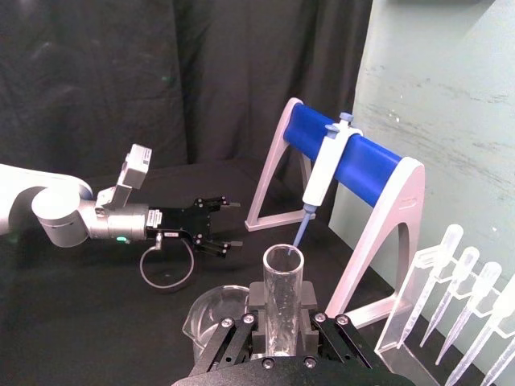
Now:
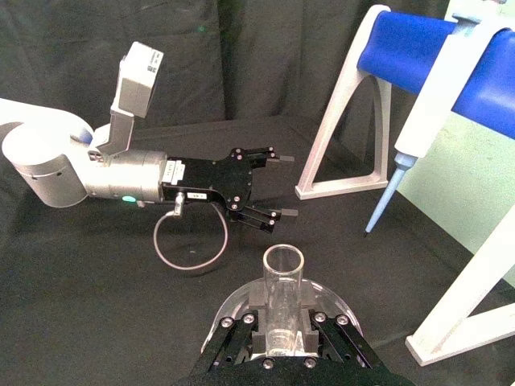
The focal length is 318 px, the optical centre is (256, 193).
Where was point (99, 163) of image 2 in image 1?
[101, 215]
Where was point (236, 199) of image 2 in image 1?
[199, 236]
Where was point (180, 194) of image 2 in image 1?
[159, 234]
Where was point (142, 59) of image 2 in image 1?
[139, 156]
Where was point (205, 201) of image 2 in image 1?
[177, 238]
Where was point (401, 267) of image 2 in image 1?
[319, 278]
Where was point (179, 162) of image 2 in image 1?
[157, 210]
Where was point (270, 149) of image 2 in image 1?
[223, 198]
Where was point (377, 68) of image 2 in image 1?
[294, 141]
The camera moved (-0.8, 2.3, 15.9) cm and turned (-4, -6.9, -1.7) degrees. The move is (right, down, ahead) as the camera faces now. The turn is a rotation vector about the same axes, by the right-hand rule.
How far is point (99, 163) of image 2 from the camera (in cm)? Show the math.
Match in image 1: (101, 215)
Lens distortion: small
Corrected for the turn = (101, 215) rotated by (4, 6.9, 1.7) degrees = (146, 188)
Disparity in x = 146 - 99 = 47 px
Pixels from centre = 146 - 256 = -110 px
Depth = (focal length × move right - pixels from centre × move ahead) / disparity = (318 × (-0.8) - (-110) × 15.9) / 47 = (-254.4 - (-1749)) / 47 = 1494.6 / 47 = 31.8 cm
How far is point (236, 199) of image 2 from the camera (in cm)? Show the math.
Match in image 1: (199, 236)
Lens distortion: small
Corrected for the turn = (199, 236) rotated by (4, 6.9, 1.7) degrees = (237, 212)
Disparity in y = 212 - 199 = 13 px
Pixels from centre = 212 - 193 = 19 px
Depth = (focal length × move down - pixels from centre × move ahead) / disparity = (318 × 2.3 - 19 × 15.9) / 13 = (731.4 - 302.1) / 13 = 429.3 / 13 = 33.0 cm
